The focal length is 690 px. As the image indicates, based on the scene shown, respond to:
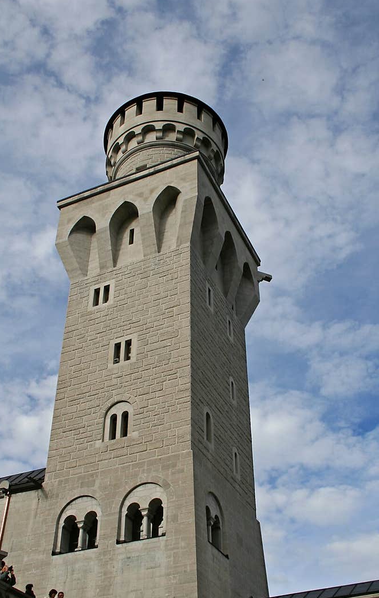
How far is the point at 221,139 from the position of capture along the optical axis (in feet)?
117

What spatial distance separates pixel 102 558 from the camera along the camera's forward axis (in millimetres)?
20827

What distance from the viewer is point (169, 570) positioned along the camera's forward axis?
1955 centimetres

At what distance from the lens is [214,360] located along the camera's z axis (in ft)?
86.8

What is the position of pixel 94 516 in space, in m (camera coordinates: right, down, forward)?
(-3.07, 7.05, 22.11)

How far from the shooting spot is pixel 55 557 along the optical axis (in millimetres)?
21551

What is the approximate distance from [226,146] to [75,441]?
741 inches

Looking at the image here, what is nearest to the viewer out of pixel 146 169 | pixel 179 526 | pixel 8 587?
pixel 8 587

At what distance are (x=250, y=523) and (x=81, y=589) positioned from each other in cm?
744

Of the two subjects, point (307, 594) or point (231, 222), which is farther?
point (231, 222)

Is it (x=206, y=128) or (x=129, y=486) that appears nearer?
(x=129, y=486)

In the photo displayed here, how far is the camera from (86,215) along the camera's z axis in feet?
97.8

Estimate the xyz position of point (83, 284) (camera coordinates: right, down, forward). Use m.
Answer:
(-4.33, -0.60, 28.55)

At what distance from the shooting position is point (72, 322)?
1083 inches

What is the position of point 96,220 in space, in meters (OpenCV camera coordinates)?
(-3.91, -3.32, 29.39)

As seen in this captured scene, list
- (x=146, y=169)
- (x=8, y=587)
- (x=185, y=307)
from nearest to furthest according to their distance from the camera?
1. (x=8, y=587)
2. (x=185, y=307)
3. (x=146, y=169)

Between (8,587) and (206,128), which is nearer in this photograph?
(8,587)

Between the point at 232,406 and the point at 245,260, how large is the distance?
769cm

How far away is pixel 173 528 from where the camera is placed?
20.3 meters

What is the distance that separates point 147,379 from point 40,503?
5491 mm

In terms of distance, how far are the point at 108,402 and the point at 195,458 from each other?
432cm

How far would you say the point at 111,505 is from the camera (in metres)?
21.7

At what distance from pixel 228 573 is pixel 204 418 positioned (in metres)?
5.13
